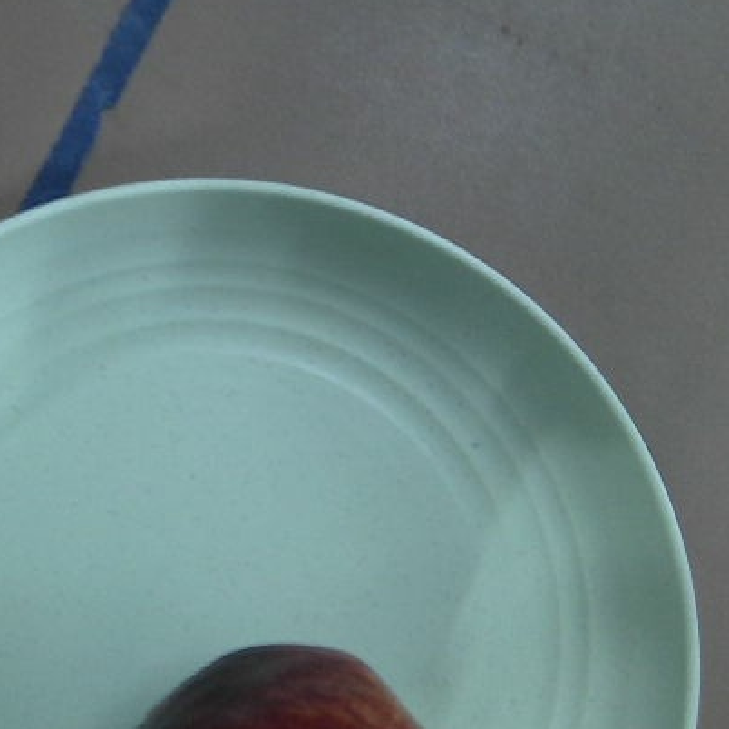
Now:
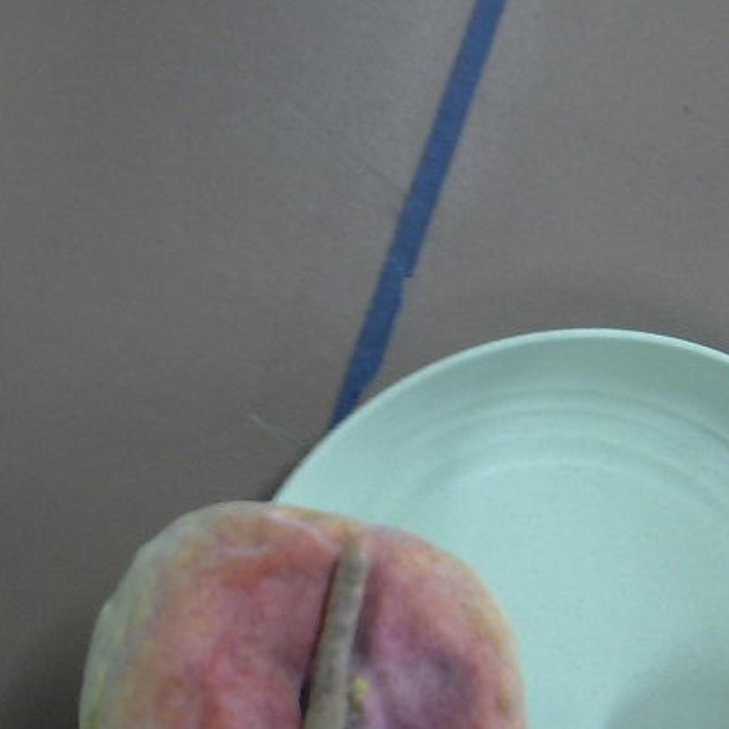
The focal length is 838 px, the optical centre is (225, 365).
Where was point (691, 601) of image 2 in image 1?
[385, 541]
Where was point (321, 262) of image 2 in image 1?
[8, 76]
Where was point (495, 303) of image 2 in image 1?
[213, 153]
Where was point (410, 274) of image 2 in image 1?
[114, 105]
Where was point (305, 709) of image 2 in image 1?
out of view
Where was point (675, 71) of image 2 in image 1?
out of view
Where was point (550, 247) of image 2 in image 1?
[294, 92]
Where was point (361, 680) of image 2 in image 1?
out of view
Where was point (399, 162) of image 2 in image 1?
out of view
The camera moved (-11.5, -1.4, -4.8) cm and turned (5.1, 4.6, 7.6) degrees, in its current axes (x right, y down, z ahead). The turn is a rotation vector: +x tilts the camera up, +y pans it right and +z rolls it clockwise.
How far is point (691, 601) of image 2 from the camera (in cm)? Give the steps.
In image 1: (385, 541)
Lens distortion: small
Corrected for the turn = (385, 541) rotated by (-5.1, -4.6, -7.6) degrees = (346, 599)
Shift in x = 346 - 691 = -345 px
Pixels from centre = 346 - 225 = 121 px
Depth = (focal length × move right - pixels from centre × move ahead) / shift = (838 × (-11.5) - 121 × (-4.8)) / (-345) = (-9637 - (-580.8)) / (-345) = -9056.2 / (-345) = 26.2 cm
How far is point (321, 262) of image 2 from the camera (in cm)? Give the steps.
In image 1: (8, 76)
Lens distortion: small
Corrected for the turn = (8, 76) rotated by (-5.1, -4.6, -7.6) degrees = (-91, 186)
Shift in x = -91 - 321 = -412 px
Pixels from centre = -91 - 225 = -316 px
Depth = (focal length × move right - pixels from centre × move ahead) / shift = (838 × (-11.5) - (-316) × (-4.8)) / (-412) = (-9637 - 1516.8) / (-412) = -11153.8 / (-412) = 27.1 cm
